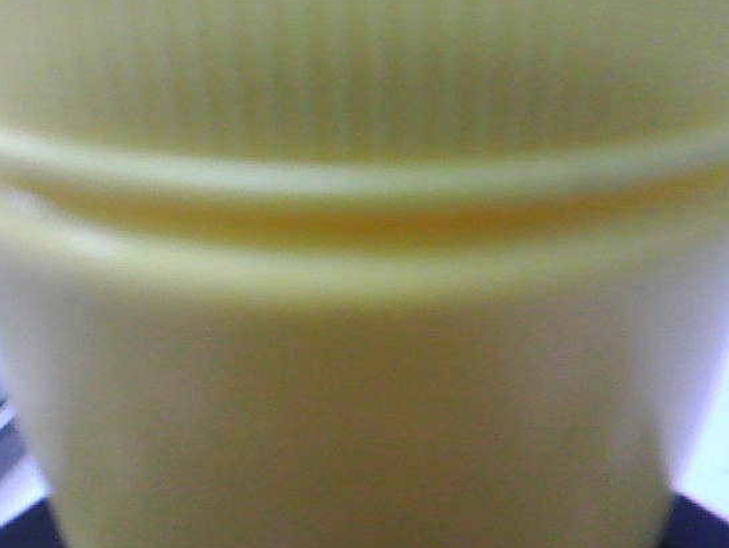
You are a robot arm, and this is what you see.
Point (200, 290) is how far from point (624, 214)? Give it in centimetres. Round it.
~15 cm
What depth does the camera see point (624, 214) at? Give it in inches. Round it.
~8 in
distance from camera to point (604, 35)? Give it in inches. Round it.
~10 in
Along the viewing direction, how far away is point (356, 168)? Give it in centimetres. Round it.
~14 cm
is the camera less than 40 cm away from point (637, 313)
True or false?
true
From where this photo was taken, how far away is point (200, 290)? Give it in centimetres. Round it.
~9 cm
